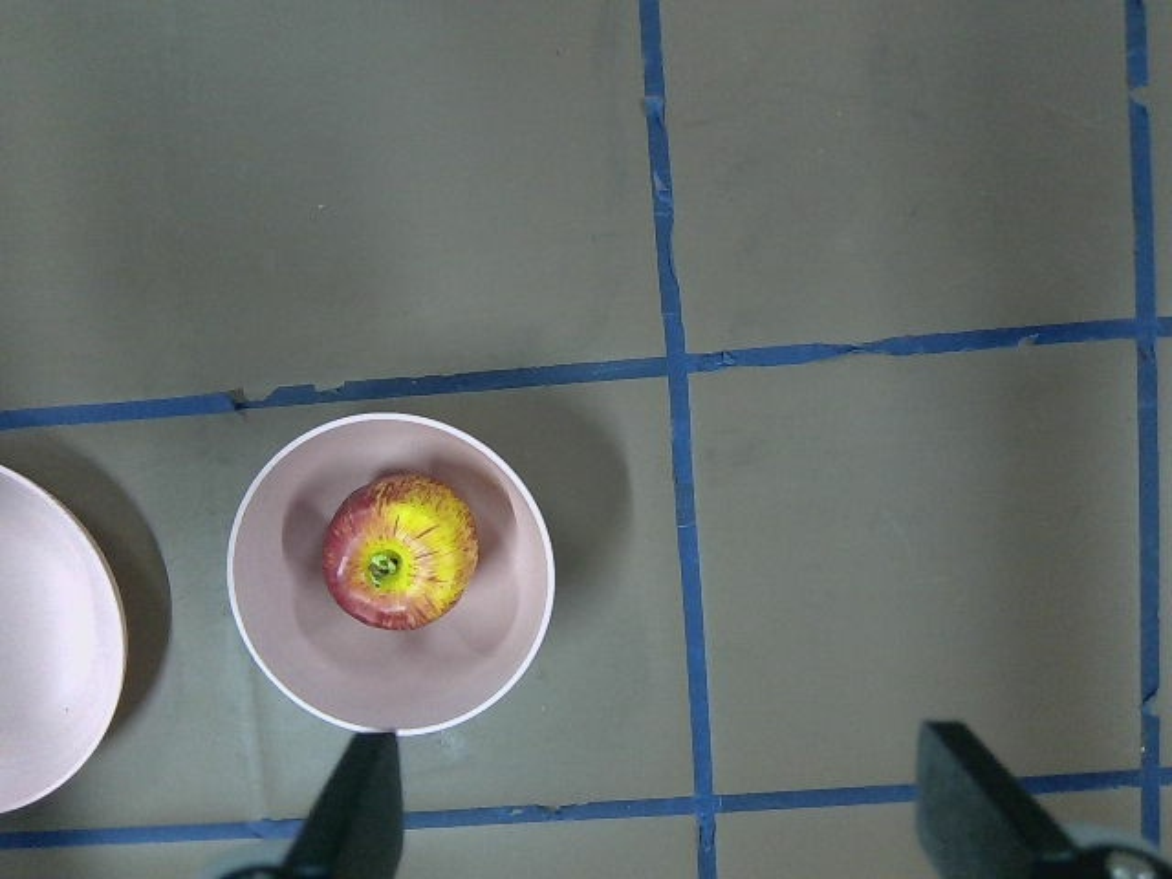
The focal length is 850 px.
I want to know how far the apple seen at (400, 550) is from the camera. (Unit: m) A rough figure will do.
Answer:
0.38 m.
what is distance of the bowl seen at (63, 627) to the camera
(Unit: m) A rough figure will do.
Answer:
0.46 m.
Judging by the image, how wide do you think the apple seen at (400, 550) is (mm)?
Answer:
70 mm.
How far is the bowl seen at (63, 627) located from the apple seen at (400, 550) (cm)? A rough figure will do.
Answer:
22 cm.
